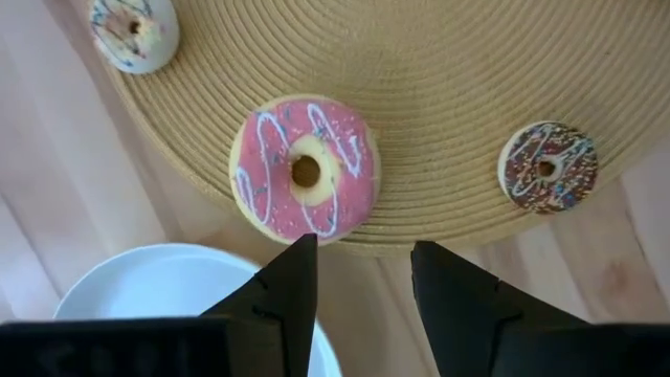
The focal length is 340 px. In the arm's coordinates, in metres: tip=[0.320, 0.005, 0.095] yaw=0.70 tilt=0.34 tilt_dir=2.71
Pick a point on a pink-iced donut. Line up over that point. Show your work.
Pink-iced donut: at (304, 127)
Where the gripper would land: (379, 217)
Offset right in the picture: about -0.038 m
Offset up in the picture: about 0.049 m
Picture right, in the arm's axes = (cos(yaw), sin(yaw)) = (cos(0.70), sin(0.70)) = (0.765, 0.644)
Picture up, in the arm's axes = (-sin(yaw), cos(yaw)) = (-0.644, 0.765)
Move = offset right * picture right + offset up * picture up = -0.038 * (0.765, 0.644) + 0.049 * (-0.644, 0.765) = (-0.061, 0.013) m
Goal = tip + move = (0.320, 0.005) + (-0.061, 0.013) = (0.259, 0.018) m
Distance to move = sqrt((-0.061)^2 + 0.013^2) = 0.062 m
Lined up before the move (within 0.02 m)? 0.062 >= 0.02, so no
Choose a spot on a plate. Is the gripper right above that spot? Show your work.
Plate: at (161, 281)
Where the gripper would land: (379, 217)
Offset right in the picture: about -0.140 m
Offset up in the picture: about -0.044 m
Picture right, in the arm's axes = (cos(yaw), sin(yaw)) = (cos(0.70), sin(0.70)) = (0.765, 0.644)
Picture up, in the arm's axes = (-sin(yaw), cos(yaw)) = (-0.644, 0.765)
Move = offset right * picture right + offset up * picture up = -0.140 * (0.765, 0.644) + (-0.044) * (-0.644, 0.765) = (-0.079, -0.124) m
Goal = tip + move = (0.320, 0.005) + (-0.079, -0.124) = (0.241, -0.119) m
Distance to move = sqrt((-0.079)^2 + (-0.124)^2) = 0.147 m
Lined up (within 0.02 m)? 0.147 >= 0.02, so no
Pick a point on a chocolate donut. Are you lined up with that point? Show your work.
Chocolate donut: at (548, 161)
Where the gripper would land: (379, 217)
Offset right in the picture: about 0.087 m
Offset up in the picture: about 0.032 m
Picture right, in the arm's axes = (cos(yaw), sin(yaw)) = (cos(0.70), sin(0.70)) = (0.765, 0.644)
Picture up, in the arm's axes = (-sin(yaw), cos(yaw)) = (-0.644, 0.765)
Move = offset right * picture right + offset up * picture up = 0.087 * (0.765, 0.644) + 0.032 * (-0.644, 0.765) = (0.046, 0.081) m
Goal = tip + move = (0.320, 0.005) + (0.046, 0.081) = (0.366, 0.086) m
Distance to move = sqrt(0.046^2 + 0.081^2) = 0.093 m
Lined up (within 0.02 m)? 0.093 >= 0.02, so no
